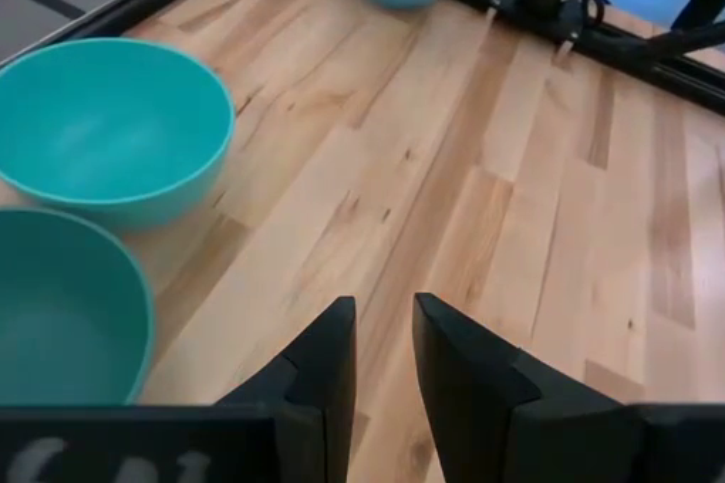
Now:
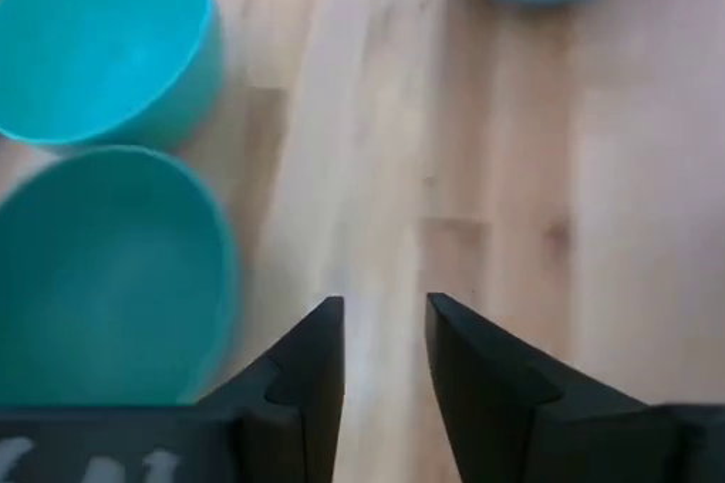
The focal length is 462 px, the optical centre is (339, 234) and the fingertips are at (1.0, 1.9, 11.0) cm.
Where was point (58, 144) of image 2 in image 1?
[29, 193]
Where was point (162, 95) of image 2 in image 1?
[155, 196]
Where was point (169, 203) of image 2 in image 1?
[99, 287]
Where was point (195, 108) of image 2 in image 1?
[165, 215]
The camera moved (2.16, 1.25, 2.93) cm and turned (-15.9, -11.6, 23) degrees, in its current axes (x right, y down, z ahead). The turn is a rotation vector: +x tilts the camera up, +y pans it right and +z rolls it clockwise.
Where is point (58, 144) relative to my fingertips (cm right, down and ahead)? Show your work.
Same point in image 1: (29, 193)
Lens distortion: small
With the camera's turn undone = (29, 193) rotated by (15.9, 11.6, -23) degrees = (126, 173)
Disparity in x = 126 - 58 = 68 px
Pixels from centre = 126 - 339 = -213 px
Depth = (focal length × move right - pixels from centre × move ahead) / disparity = (462 × 2.16 - (-213) × 2.93) / 68 = (997.92 - (-624.09)) / 68 = 1622.01 / 68 = 23.9 cm
Right of the camera = (x - centre x) × depth / focal length = (58 - 339) × 23.9 / 462 = -14.5 cm
Down from the camera = (y - centre y) × depth / focal length = (144 - 234) × 23.9 / 462 = -4.7 cm
Offset = (right, down, depth) - fingertips = (-14.5, -4.7, 23.9) - (1.0, 1.9, 11.0) = (-15.5, -6.6, 12.9) cm
Between the fingers? no
